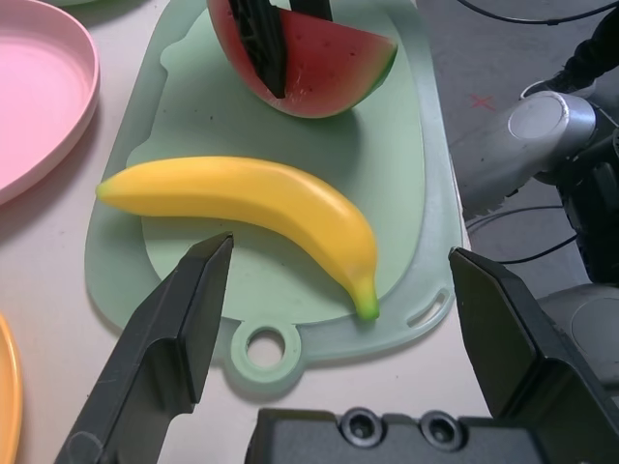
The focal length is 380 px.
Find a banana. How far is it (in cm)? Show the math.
Position in the image: (276, 197)
Opposite edges: (148, 162), (376, 264)
Span in the image = √((376 - 148)² + (264 - 162)²) = 250 px
Physical span ≈ 14.0 cm
Distance from the camera = focal length × physical span / span in the image = 380 × 14.0 / 250 = 21.3 cm
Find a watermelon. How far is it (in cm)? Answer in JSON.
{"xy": [338, 63], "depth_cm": 21.1}
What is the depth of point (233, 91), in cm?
28.2
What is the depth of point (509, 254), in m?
1.125
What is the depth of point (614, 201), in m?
0.430
